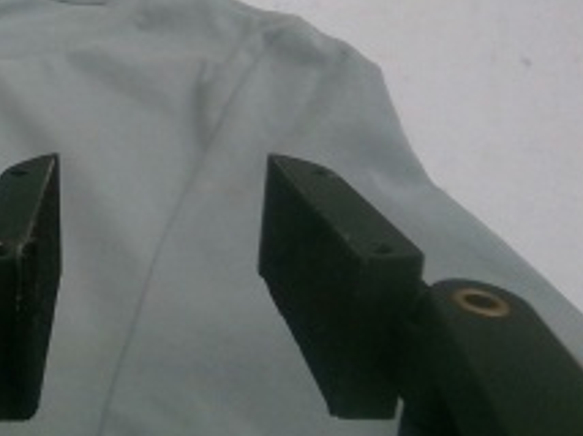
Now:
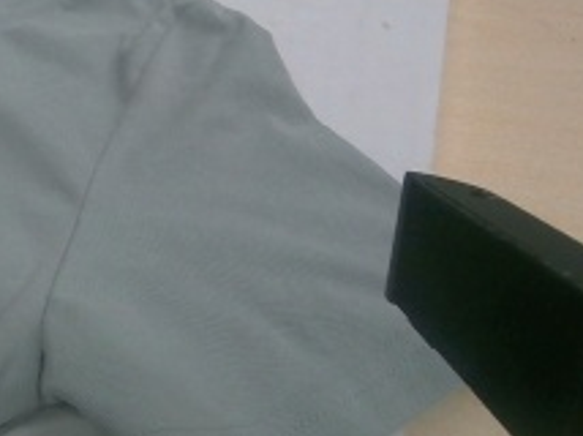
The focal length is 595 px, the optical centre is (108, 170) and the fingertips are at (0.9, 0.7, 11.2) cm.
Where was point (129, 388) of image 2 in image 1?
out of view
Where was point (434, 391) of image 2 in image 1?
out of view
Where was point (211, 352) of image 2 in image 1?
out of view
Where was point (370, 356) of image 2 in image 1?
out of view
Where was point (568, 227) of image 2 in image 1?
out of view
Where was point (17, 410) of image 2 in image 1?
out of view
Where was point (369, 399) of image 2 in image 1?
out of view
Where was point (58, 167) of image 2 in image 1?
[124, 228]
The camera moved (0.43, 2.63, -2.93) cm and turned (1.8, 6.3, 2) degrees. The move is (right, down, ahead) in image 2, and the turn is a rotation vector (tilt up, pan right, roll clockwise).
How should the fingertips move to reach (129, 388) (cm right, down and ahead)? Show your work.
Match in image 1: out of view, so can't triangulate
Depth ≈ 15.8 cm
Right of the camera = (x − centre x) × depth / focal length = (129 − 108) × 15.8 / 595 = 0.6 cm
Down from the camera = (y − centre y) × depth / focal length = (388 − 170) × 15.8 / 595 = 5.8 cm
Offset = (right, down, depth) − fingertips = (0.6, 5.8, 15.8) − (0.9, 0.7, 11.2) = (-0.3, 5.1, 4.6) cm
Between the fingers? no
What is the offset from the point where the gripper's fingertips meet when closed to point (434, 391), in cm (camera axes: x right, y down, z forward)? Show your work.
Match in image 1: out of view, so can't triangulate
Depth ≈ 15.1 cm
Right of the camera ≈ 8.4 cm
Down from the camera ≈ 5.7 cm
Offset = (right, down, depth) − fingertips = (8.4, 5.7, 15.1) − (0.9, 0.7, 11.2) = (7.5, 5.0, 3.9) cm
Between the fingers? no
